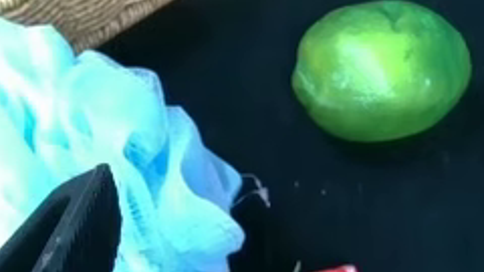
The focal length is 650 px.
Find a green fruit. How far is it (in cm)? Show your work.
Pixel: (384, 59)
Opposite edges: (295, 70), (468, 70)
Size in pixels = 468 - 295 = 173 px
Physical size: about 7.9 cm
Distance = focal length * physical size / size in pixels = 650 * 7.9 / 173 = 29.7 cm
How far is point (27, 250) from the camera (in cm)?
9.7
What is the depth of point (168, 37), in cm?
33.2
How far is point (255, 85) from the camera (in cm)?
32.8
